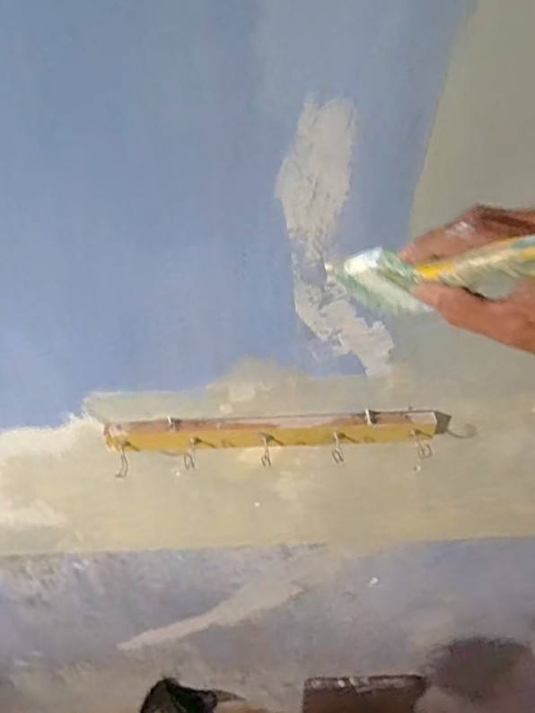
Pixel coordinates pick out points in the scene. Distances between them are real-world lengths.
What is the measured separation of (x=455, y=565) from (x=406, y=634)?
235 mm

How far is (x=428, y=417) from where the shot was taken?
638 millimetres

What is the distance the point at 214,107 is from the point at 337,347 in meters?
0.27

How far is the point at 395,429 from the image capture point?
0.64 meters

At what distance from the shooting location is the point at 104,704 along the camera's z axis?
5.644 ft

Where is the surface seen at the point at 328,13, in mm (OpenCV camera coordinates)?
(40, -222, 343)

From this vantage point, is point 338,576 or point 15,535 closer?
point 15,535

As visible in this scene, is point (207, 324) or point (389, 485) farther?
point (389, 485)

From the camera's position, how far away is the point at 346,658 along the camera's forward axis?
4.368 ft

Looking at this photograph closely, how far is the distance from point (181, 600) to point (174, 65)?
95.0 centimetres

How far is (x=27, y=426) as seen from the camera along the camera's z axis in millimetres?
646

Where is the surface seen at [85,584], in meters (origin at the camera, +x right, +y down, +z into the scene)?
(-0.331, 0.414, 0.963)

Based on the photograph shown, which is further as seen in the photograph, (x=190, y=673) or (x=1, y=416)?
(x=190, y=673)

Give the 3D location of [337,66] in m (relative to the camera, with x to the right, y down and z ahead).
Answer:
(0.049, -0.201, 0.368)

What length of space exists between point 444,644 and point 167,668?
0.69 m

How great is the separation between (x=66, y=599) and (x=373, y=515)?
0.63 m

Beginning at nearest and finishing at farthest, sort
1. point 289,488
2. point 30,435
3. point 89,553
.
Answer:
point 30,435 → point 289,488 → point 89,553

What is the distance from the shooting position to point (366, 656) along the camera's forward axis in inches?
52.46

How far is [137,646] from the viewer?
3.858ft

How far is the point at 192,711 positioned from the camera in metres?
1.45

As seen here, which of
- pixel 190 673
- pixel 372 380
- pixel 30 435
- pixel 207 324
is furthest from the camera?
pixel 190 673

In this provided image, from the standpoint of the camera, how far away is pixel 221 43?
35.6 centimetres

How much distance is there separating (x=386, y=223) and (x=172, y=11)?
22.7cm
